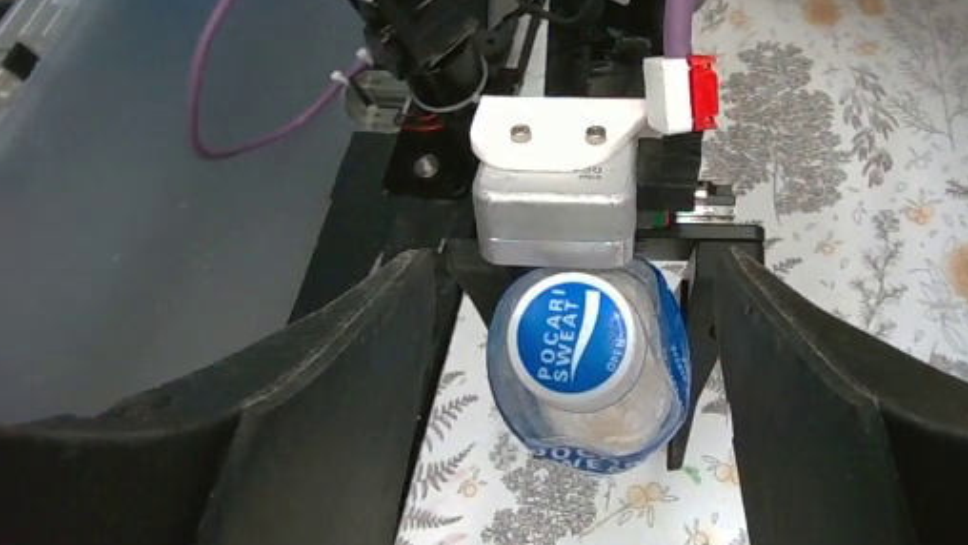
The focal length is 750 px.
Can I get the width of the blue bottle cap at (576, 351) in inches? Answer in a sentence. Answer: The real-world width of the blue bottle cap at (576, 351) is close to 1.1 inches.
